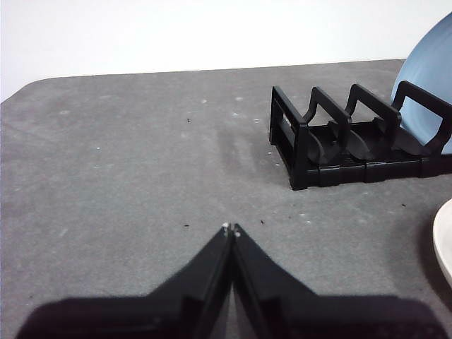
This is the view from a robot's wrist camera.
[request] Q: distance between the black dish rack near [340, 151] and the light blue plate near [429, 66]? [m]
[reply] roughly 0.205 m
